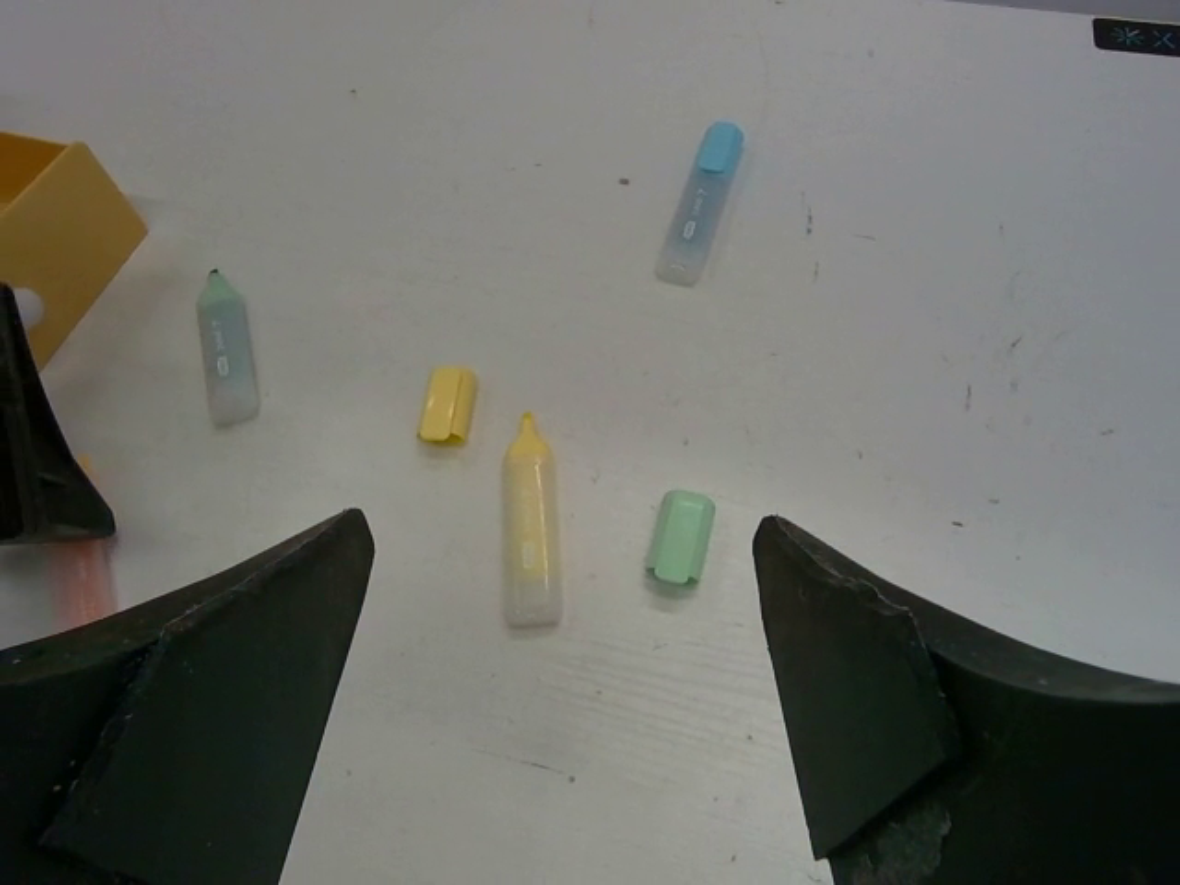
Can I get the width of the green cap located at (x=681, y=535)? 2.5 cm
the teal pen located at (x=227, y=349) broader than 1 cm Yes
From the image, estimate how long the green cap located at (x=681, y=535) really is. 4.3 cm
whats closer to the camera the green cap located at (x=681, y=535) or the teal pen located at (x=227, y=349) The green cap
